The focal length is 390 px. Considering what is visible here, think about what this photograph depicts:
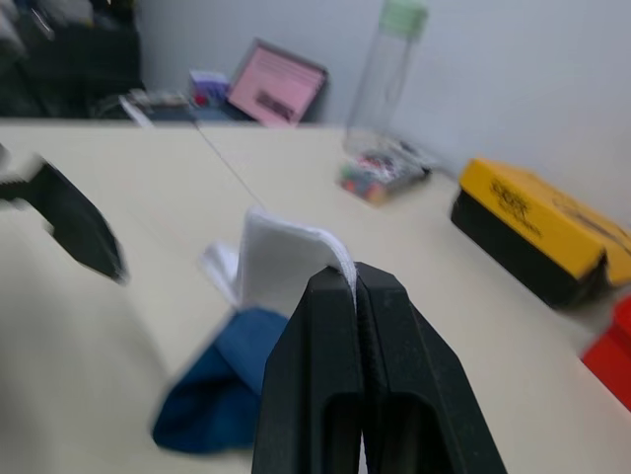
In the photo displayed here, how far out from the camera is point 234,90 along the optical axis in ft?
3.873

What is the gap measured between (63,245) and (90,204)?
25mm

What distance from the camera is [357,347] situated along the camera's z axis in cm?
6.4

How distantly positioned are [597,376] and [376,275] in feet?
1.327

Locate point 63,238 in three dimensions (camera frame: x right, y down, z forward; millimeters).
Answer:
(-128, 1, 195)

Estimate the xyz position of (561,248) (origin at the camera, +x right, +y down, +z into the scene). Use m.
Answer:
(0.276, 0.014, 0.423)

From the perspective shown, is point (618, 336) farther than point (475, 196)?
No

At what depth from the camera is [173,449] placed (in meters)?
0.214

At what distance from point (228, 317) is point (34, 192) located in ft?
0.516

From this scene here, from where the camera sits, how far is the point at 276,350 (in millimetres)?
68

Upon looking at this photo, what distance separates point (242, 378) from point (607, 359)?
13.47 inches

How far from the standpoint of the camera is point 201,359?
241mm

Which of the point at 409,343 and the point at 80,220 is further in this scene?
the point at 80,220

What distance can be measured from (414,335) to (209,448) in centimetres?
19.8

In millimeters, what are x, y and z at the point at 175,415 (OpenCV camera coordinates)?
(-80, 104, 221)

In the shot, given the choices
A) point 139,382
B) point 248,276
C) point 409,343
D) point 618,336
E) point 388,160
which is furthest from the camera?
point 388,160

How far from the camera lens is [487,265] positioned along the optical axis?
0.491 meters

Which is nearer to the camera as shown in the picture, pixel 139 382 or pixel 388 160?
pixel 139 382

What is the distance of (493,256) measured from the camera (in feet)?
1.659

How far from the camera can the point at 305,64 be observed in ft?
3.309

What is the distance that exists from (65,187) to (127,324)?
119 mm

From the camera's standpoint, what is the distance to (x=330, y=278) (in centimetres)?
8.2

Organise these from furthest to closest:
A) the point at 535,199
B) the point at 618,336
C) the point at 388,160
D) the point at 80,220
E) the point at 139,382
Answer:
1. the point at 388,160
2. the point at 535,199
3. the point at 618,336
4. the point at 139,382
5. the point at 80,220
